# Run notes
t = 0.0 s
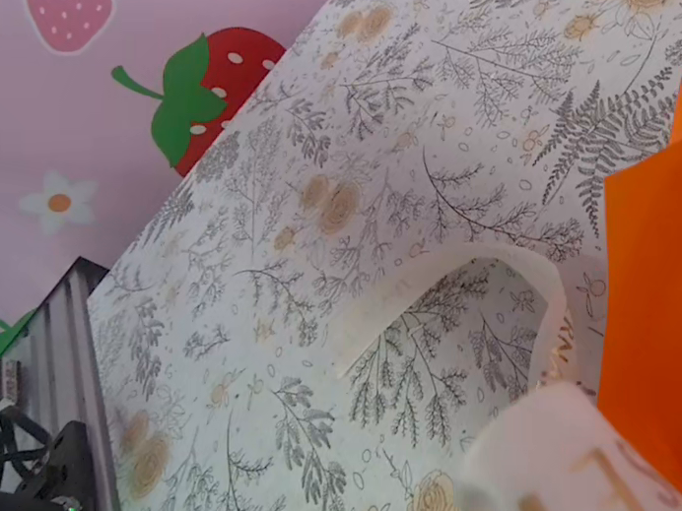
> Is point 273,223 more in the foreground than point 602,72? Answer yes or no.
No.
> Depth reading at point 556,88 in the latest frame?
38.2 cm.
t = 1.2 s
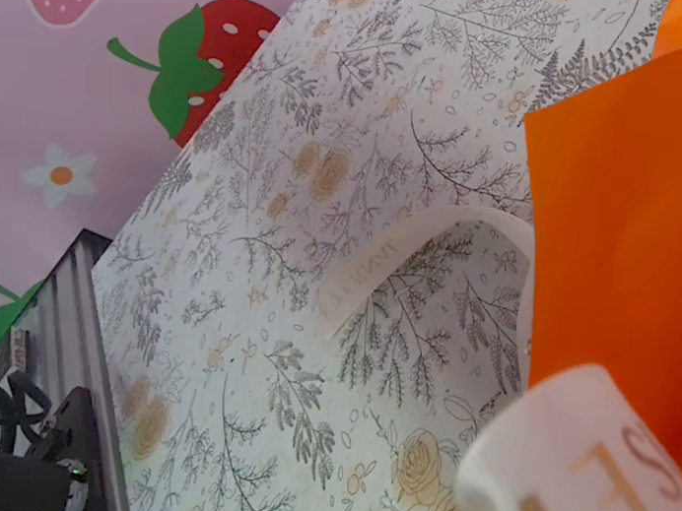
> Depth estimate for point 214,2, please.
71.7 cm.
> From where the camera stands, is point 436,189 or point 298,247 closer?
Point 436,189.
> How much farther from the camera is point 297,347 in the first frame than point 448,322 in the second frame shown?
11.1 cm.
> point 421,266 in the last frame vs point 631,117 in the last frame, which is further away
Point 421,266 in the last frame.
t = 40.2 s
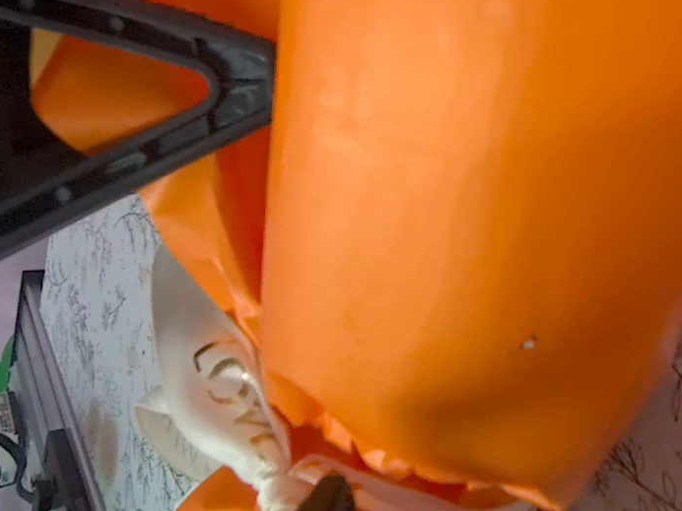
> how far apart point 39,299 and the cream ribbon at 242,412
60.8 cm.
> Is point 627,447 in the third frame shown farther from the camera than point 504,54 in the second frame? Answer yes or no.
No.
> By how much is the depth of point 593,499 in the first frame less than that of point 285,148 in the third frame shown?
4.2 cm.
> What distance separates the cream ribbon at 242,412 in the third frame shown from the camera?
15.6 cm.
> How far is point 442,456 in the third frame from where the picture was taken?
11.8 cm.
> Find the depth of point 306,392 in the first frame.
43.6 cm.
